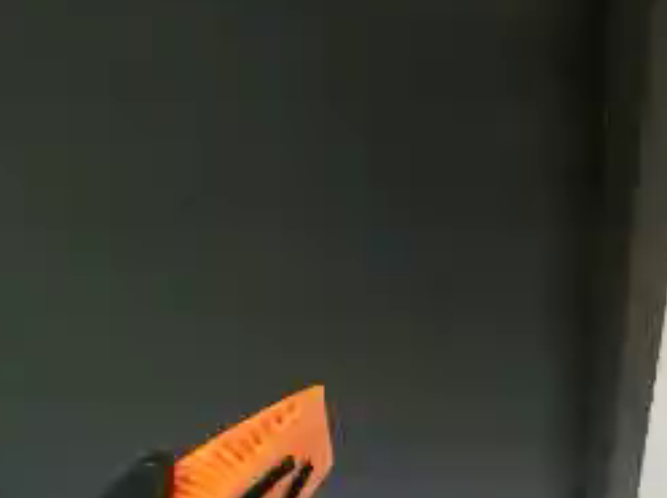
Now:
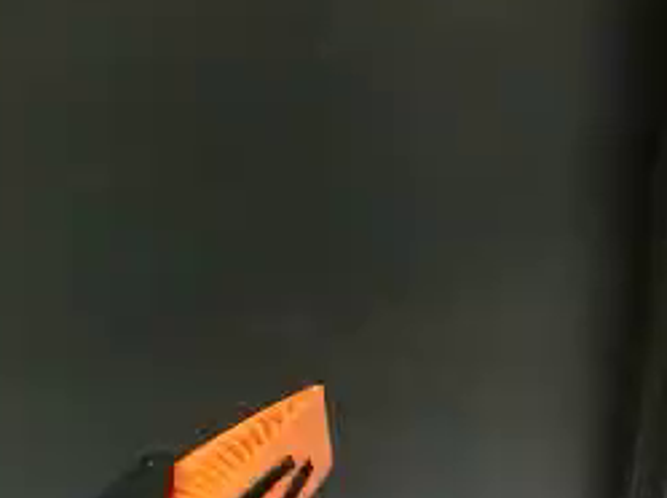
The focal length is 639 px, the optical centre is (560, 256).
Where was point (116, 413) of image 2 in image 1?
[168, 202]
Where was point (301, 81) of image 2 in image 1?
out of view
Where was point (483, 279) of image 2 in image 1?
[450, 147]
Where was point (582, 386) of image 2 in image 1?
[547, 274]
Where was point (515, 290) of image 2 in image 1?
[479, 163]
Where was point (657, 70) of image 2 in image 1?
out of view
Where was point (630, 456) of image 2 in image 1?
[594, 355]
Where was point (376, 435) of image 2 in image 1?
[364, 273]
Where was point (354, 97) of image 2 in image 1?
out of view
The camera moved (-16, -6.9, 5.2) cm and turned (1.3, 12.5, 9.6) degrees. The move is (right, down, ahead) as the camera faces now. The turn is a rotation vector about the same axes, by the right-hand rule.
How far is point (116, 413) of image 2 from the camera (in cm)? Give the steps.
Match in image 1: (168, 202)
Lens distortion: small
With the camera's turn undone = (168, 202) rotated by (-1.3, -12.5, -9.6) degrees = (-60, 299)
Shift in x = -60 - 116 = -176 px
Pixels from centre = -60 - 560 = -620 px
Depth = (focal length * move right - pixels from centre * move ahead) / shift = (639 * (-16) - (-620) * 5.2) / (-176) = (-10224 - (-3224)) / (-176) = -7000 / (-176) = 39.8 cm
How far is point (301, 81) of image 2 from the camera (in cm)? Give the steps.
Match in image 1: out of view, so can't triangulate
Estimated depth: about 32.1 cm
